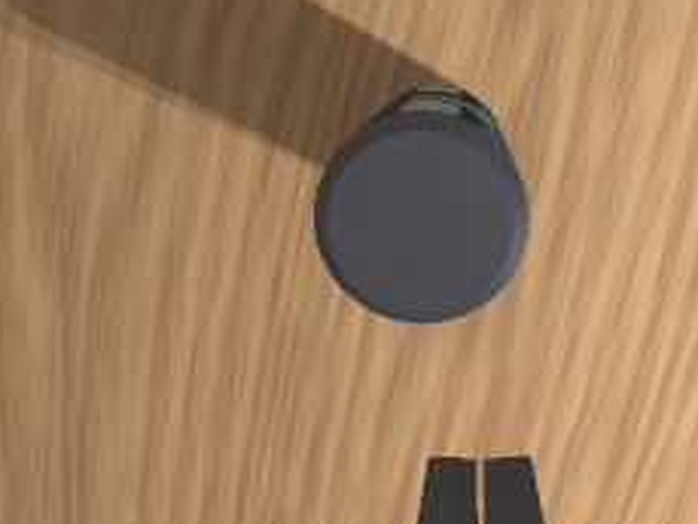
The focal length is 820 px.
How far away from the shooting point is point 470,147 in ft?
0.618

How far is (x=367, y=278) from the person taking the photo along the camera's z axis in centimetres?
20.0

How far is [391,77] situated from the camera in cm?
31.8

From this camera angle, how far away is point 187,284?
0.353 m

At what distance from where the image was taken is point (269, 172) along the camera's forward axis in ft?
1.097

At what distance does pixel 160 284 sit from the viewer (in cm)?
35.4

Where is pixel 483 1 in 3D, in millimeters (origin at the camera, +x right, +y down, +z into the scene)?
(50, -101, 305)

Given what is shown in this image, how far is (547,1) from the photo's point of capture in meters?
0.301

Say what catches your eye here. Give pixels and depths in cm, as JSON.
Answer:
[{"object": "can", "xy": [422, 208], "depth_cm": 19.4}]

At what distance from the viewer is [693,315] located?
326 mm
